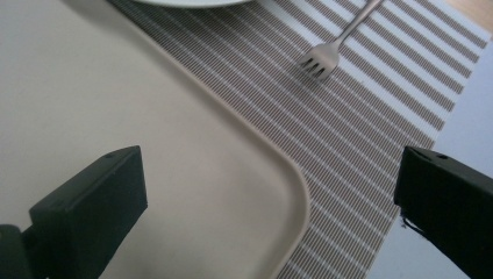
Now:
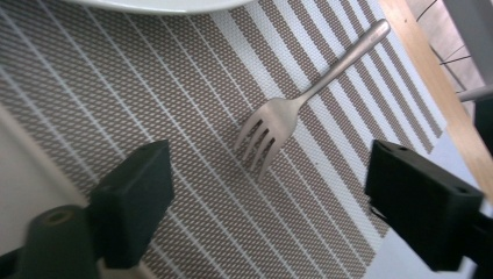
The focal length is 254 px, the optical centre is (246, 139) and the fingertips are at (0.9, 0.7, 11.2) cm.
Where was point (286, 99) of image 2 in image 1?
[327, 43]
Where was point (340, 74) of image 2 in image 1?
[365, 19]
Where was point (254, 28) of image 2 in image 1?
[293, 5]
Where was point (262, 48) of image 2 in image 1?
[301, 16]
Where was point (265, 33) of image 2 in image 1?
[301, 6]
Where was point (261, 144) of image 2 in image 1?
[314, 72]
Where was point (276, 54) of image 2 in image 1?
[312, 17]
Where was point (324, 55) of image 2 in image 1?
[350, 9]
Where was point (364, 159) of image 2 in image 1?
[404, 76]
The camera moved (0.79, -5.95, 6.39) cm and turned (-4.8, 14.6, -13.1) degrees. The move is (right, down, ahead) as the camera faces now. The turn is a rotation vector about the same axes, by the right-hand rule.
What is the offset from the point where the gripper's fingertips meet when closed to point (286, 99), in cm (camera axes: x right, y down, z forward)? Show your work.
Match in image 1: (327, 43)
Lens distortion: small
With the camera's turn undone = (327, 43) rotated by (4.8, -14.6, 13.1) degrees = (283, 38)
Parallax in y = 38 - 99 = -61 px
Pixels from centre = 38 - 139 = -101 px
Depth = (focal length · move down - pixels from centre · move ahead) / parallax = (254 · (-5.95) - (-101) · 6.39) / (-61) = (-1511.3 - (-645.39)) / (-61) = -865.91 / (-61) = 14.2 cm
Right of the camera = (x - centre x) · depth / focal length = (286 - 246) · 14.2 / 254 = 2.2 cm
Down from the camera = (y - centre y) · depth / focal length = (99 - 139) · 14.2 / 254 = -2.2 cm
From the fingertips = (right, down, depth) - fingertips = (2.2, -2.2, 14.2) - (0.9, 0.7, 11.2) = (1.3, -2.9, 3.0) cm
Between the fingers? no
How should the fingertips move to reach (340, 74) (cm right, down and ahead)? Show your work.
Match in image 1: (365, 19)
Lens distortion: small
With the camera's turn undone = (365, 19) rotated by (4.8, -14.6, 13.1) degrees = (321, 27)
Parallax in y = 27 - 74 = -47 px
Pixels from centre = 27 - 139 = -112 px
Depth = (focal length · move down - pixels from centre · move ahead) / parallax = (254 · (-5.95) - (-112) · 6.39) / (-47) = (-1511.3 - (-715.68)) / (-47) = -795.62 / (-47) = 16.9 cm
Right of the camera = (x - centre x) · depth / focal length = (340 - 246) · 16.9 / 254 = 6.3 cm
Down from the camera = (y - centre y) · depth / focal length = (74 - 139) · 16.9 / 254 = -4.3 cm
From the fingertips = (right, down, depth) - fingertips = (6.3, -4.3, 16.9) - (0.9, 0.7, 11.2) = (5.4, -5.0, 5.7) cm
Between the fingers? no
